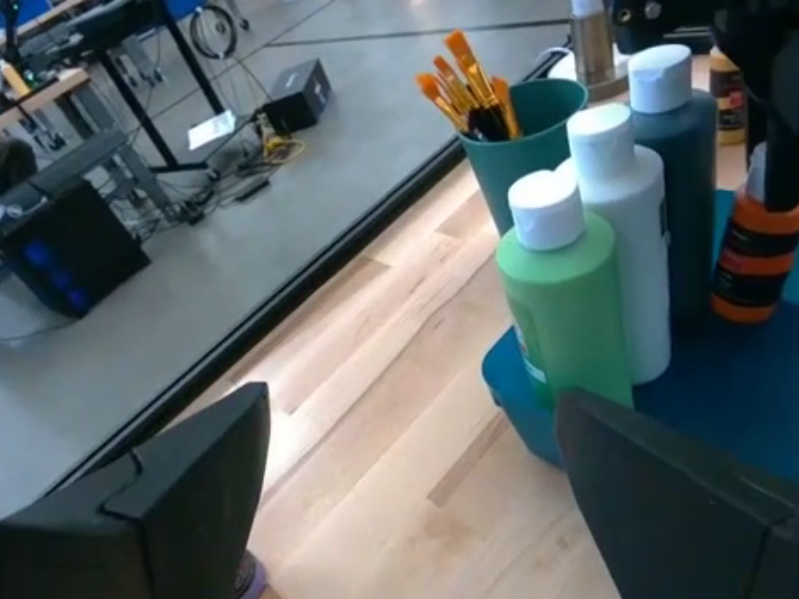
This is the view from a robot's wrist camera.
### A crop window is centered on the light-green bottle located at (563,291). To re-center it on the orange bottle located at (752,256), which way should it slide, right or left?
Right

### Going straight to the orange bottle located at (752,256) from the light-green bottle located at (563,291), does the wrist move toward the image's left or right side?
Right

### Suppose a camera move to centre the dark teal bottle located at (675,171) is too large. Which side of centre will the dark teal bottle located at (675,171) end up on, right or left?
Left

